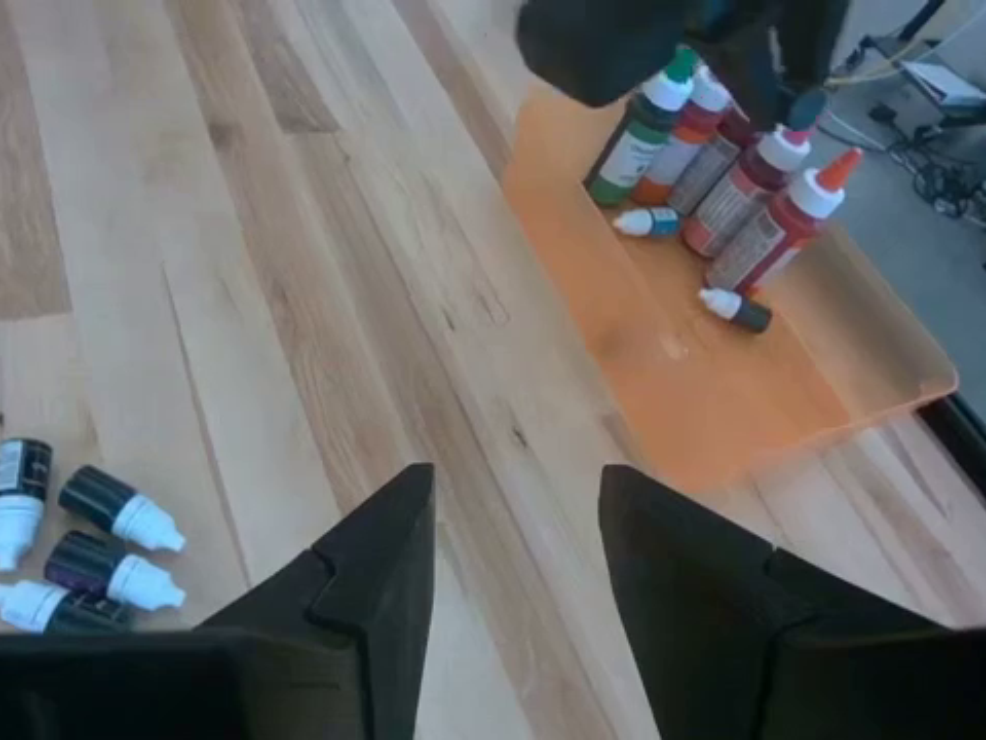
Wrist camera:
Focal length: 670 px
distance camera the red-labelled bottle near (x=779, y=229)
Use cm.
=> 40.2
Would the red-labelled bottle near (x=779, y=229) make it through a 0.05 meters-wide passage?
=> yep
